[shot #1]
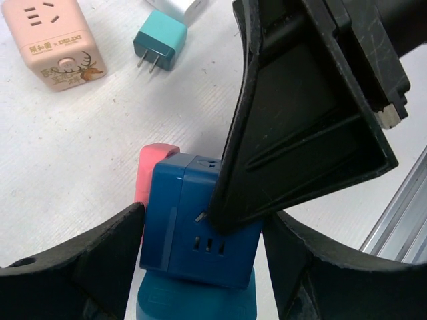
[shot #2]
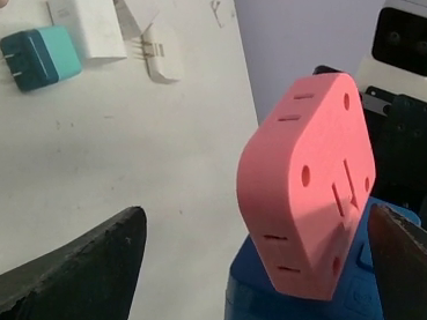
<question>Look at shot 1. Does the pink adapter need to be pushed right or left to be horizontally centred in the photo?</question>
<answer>right</answer>
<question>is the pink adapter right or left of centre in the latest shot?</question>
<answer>right</answer>
